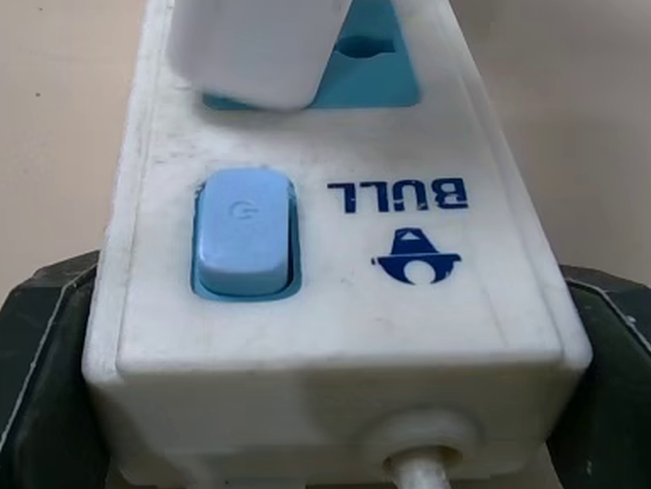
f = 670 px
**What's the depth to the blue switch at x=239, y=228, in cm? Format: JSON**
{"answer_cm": 7.7}

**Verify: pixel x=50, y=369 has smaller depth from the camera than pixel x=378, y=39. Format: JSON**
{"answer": true}

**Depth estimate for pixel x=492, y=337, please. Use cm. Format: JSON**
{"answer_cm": 7.3}

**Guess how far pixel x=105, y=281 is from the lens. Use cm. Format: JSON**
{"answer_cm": 7.4}

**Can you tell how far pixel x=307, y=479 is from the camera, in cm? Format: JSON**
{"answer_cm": 8.6}

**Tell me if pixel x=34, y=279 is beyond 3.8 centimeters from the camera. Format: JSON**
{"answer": true}

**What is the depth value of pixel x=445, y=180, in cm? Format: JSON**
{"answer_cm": 8.8}

